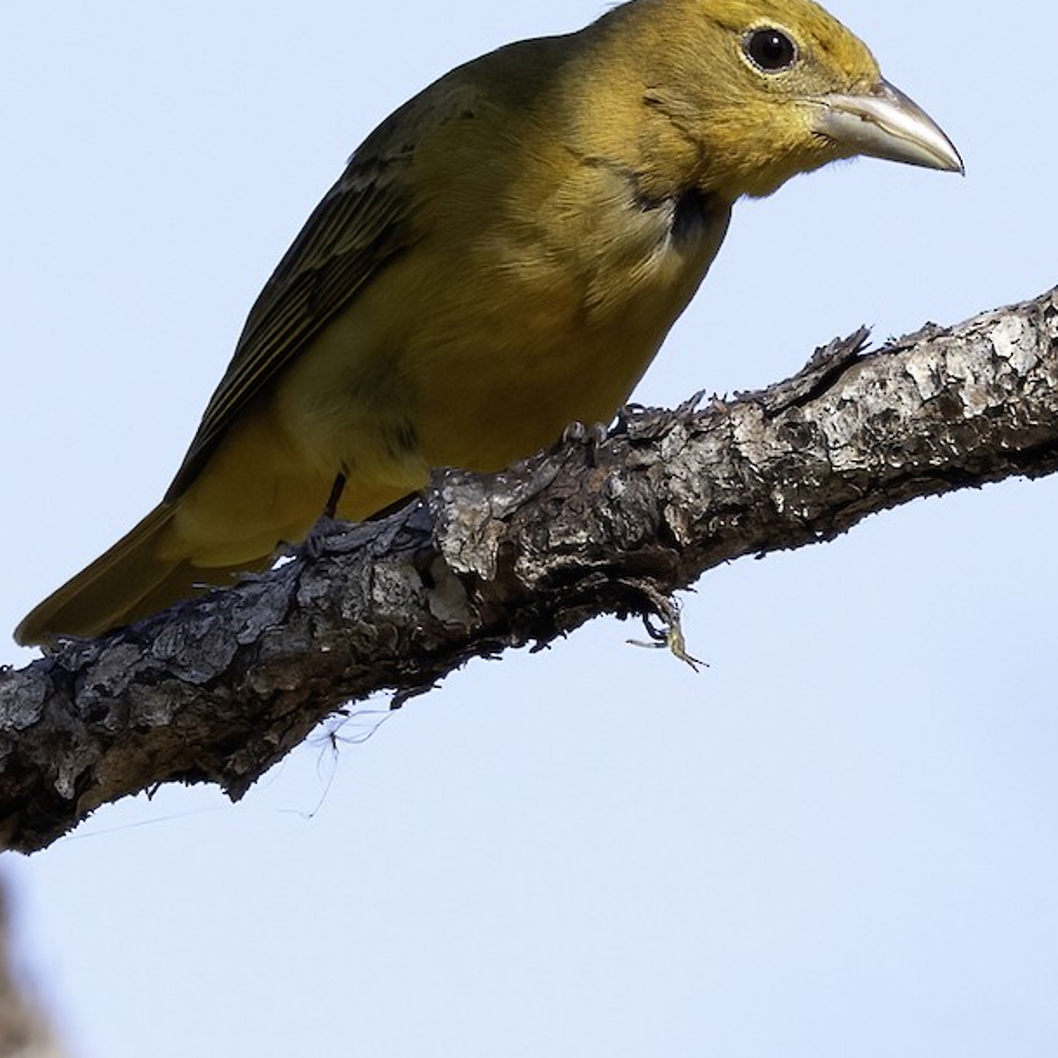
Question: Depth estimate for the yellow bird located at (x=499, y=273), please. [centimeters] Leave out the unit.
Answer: 49.3

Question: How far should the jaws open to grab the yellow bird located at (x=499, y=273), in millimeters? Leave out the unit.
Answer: 53

